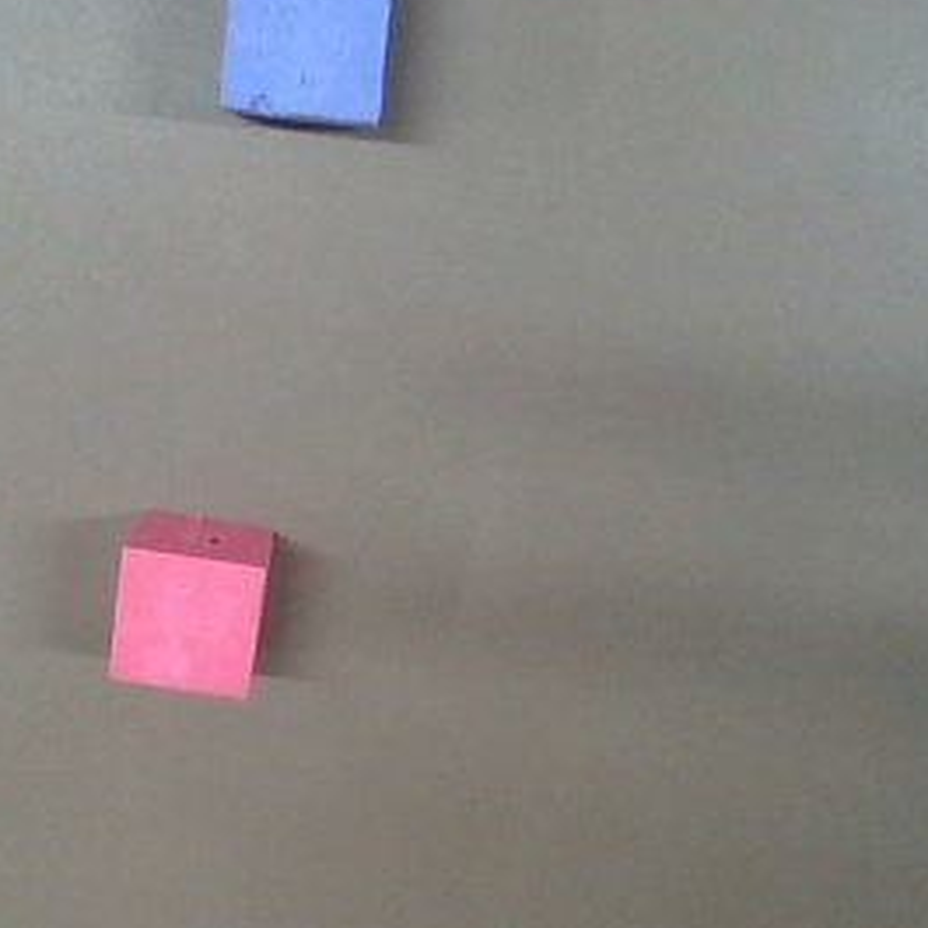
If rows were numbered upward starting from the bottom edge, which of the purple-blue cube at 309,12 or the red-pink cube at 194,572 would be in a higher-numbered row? The purple-blue cube.
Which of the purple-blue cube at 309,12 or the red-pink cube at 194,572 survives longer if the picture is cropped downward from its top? The red-pink cube.
